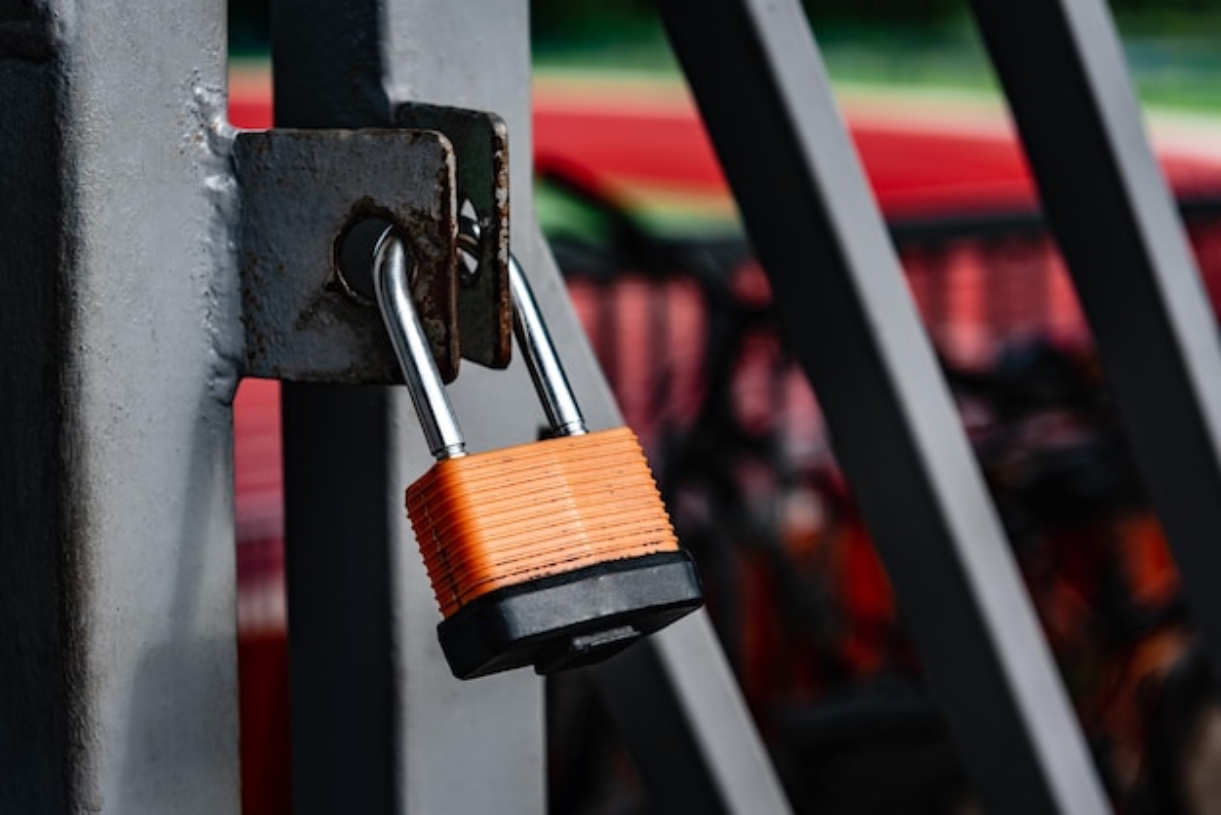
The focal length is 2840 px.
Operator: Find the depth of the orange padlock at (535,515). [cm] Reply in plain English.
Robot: Seen from the camera, the orange padlock at (535,515) lies at a depth of 45.3 centimetres.
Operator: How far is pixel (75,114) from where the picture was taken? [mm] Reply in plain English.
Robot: The camera is separated from pixel (75,114) by 447 millimetres.
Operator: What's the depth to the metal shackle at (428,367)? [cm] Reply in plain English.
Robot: The camera is separated from the metal shackle at (428,367) by 45.8 centimetres.
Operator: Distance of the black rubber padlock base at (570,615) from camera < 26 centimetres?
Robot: no
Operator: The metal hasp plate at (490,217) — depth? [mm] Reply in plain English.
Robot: From the lens, the metal hasp plate at (490,217) is about 464 millimetres away.
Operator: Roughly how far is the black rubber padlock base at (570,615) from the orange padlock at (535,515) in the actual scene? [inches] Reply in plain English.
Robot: The actual distance between the black rubber padlock base at (570,615) and the orange padlock at (535,515) is close to 0.7 inches.
